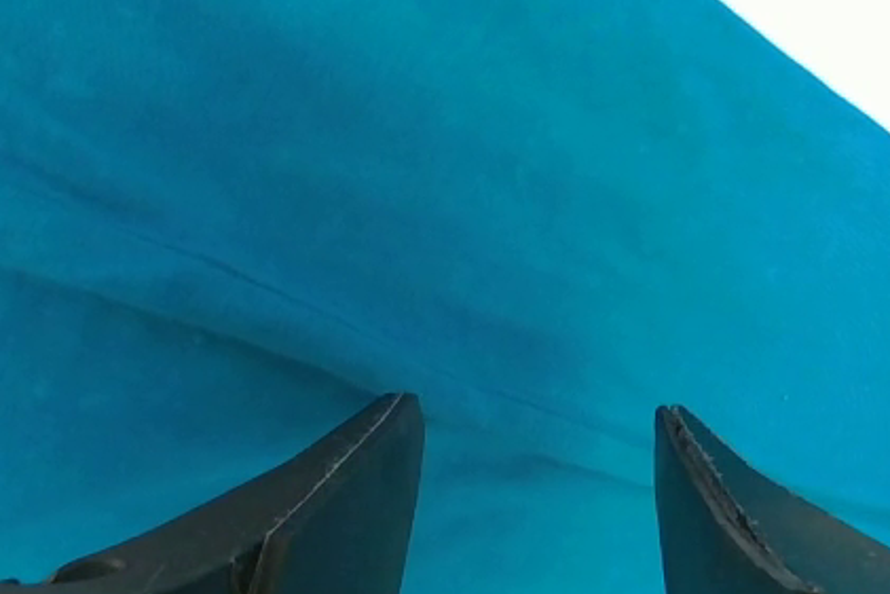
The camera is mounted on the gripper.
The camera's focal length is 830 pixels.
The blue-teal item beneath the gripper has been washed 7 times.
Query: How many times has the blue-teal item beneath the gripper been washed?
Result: It has been washed 7 times.
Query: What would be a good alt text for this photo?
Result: A robot gripper's dark fingers reach over a creased blue-teal cloth, with a white area in the top right corner.
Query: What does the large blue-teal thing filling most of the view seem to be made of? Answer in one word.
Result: Fabric
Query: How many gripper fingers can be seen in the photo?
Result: Two gripper fingers can be seen.
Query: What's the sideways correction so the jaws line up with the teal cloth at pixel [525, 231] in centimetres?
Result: About 0.4 centimeters left.
